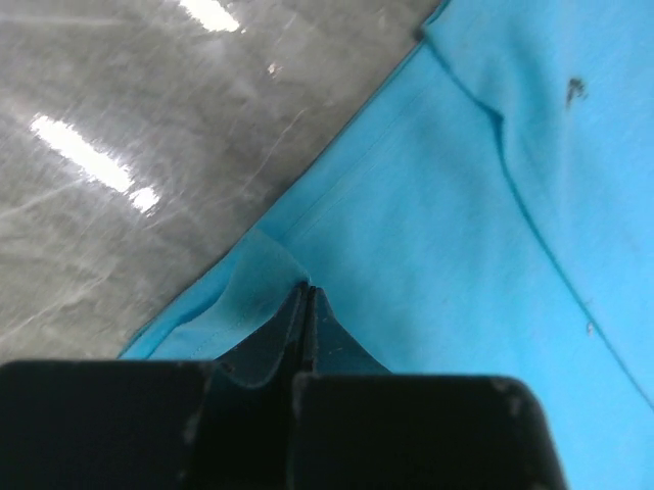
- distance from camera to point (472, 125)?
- Seen from the camera, point (472, 125) lies at a depth of 156 mm.
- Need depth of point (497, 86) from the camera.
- The estimated depth of point (497, 86) from the camera is 150 mm.
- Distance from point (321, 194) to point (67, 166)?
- Taking depth into account, point (67, 166) and point (321, 194) are 86 mm apart.
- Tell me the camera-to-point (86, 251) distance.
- In this image, the depth of point (86, 251) is roughly 142 mm.
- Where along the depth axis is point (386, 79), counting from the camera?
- The camera sees point (386, 79) at a depth of 142 mm.
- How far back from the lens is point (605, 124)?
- The range from the camera to point (605, 124) is 170 mm.
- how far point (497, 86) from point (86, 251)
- distance from point (497, 86) to point (86, 251) is roughly 163 mm
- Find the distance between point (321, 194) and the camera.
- Point (321, 194) has a depth from the camera of 153 mm.
